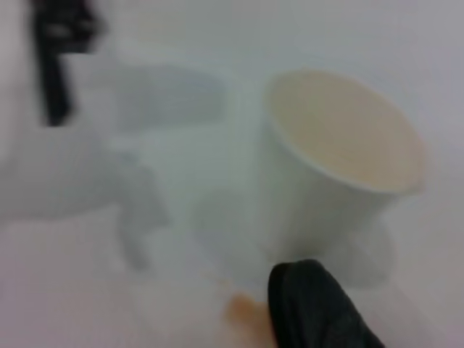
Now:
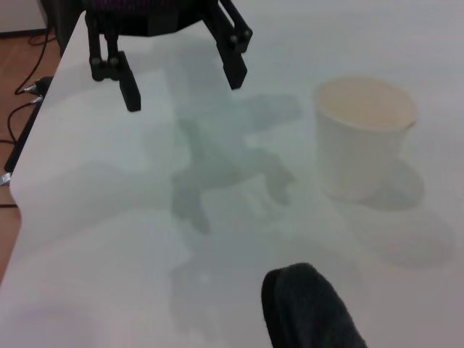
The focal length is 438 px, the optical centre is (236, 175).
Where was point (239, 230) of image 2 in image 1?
[105, 308]
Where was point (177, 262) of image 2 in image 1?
out of view
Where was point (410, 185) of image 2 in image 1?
[365, 243]
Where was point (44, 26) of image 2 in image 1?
out of view
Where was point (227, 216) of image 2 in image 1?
[88, 279]
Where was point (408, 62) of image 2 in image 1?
[369, 50]
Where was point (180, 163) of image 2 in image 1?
[23, 164]
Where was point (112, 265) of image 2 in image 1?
out of view
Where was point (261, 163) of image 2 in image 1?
[160, 180]
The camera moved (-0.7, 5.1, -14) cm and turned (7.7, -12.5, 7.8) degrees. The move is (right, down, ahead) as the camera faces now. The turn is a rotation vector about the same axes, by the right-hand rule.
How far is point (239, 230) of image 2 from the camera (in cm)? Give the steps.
Match in image 1: (105, 308)
Lens distortion: small
Corrected for the turn = (105, 308) rotated by (-7.7, 12.5, -7.8) degrees = (223, 380)
Disparity in y = 380 - 230 = 150 px
Pixels from centre = 380 - 175 = 205 px
Depth = (focal length · move down - pixels from centre · move ahead) / disparity = (438 · 5.1 - 205 · (-14)) / 150 = (2233.8 - (-2870)) / 150 = 5103.8 / 150 = 34.0 cm
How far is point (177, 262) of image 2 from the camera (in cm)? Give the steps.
Match in image 1: out of view, so can't triangulate
Depth by eye ≈ 32.0 cm
